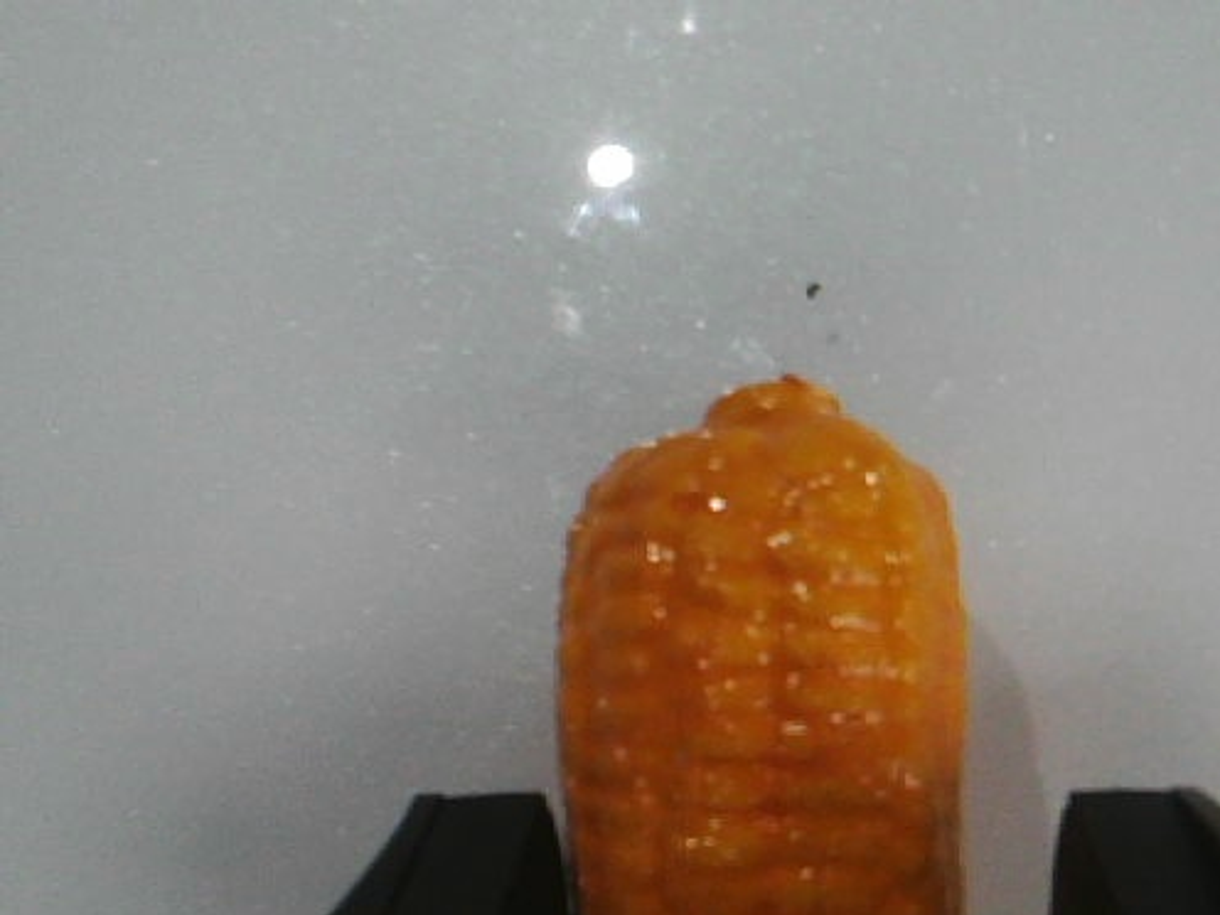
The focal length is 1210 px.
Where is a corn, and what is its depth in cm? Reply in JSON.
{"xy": [763, 699], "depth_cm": 10.9}
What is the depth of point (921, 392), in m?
0.165
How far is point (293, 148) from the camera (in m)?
0.182
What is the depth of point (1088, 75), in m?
0.172
